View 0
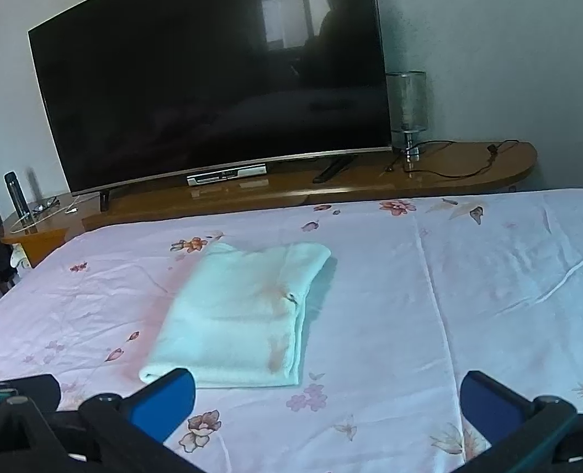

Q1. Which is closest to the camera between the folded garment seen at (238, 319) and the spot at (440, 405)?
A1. the spot at (440, 405)

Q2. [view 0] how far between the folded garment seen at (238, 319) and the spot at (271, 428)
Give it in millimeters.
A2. 160 mm

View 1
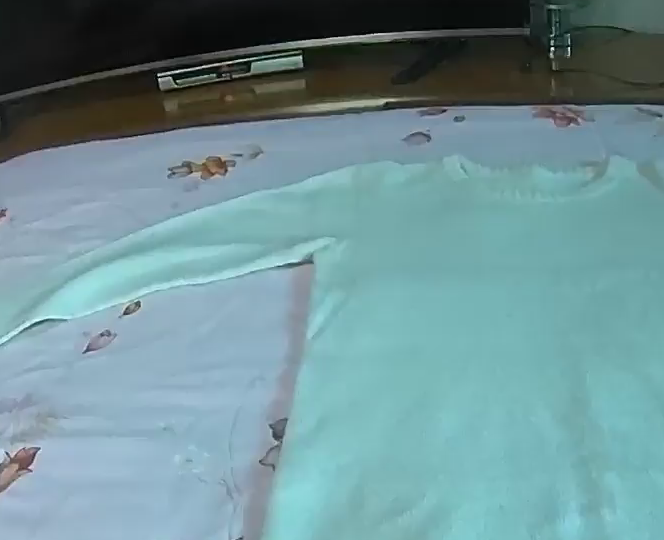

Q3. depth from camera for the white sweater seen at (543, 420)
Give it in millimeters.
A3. 403 mm

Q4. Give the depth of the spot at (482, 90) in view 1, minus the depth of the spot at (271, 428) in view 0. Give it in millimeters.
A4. 783 mm

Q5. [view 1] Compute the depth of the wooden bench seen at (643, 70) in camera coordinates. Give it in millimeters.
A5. 1184 mm

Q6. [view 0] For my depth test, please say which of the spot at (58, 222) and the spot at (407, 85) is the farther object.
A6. the spot at (58, 222)

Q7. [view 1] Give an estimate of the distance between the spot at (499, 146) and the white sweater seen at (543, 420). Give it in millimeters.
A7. 412 mm

